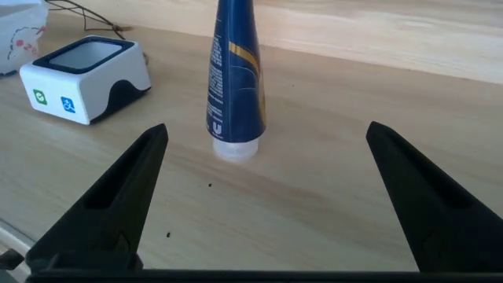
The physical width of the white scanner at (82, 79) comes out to 15 cm.
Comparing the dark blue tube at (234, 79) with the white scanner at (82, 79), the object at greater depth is the white scanner.
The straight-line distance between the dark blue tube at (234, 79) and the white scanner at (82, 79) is 19 cm.
